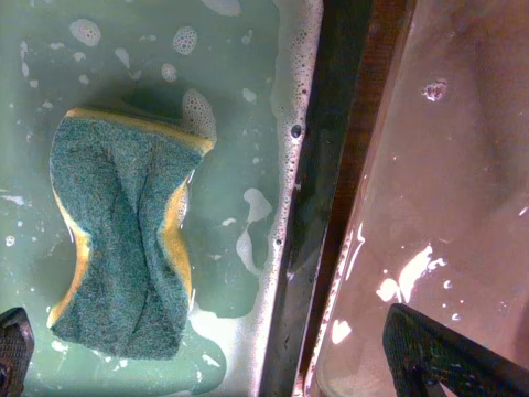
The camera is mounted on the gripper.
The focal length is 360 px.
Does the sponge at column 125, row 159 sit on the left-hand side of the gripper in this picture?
Yes.
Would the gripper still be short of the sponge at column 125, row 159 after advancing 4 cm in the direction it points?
Yes.
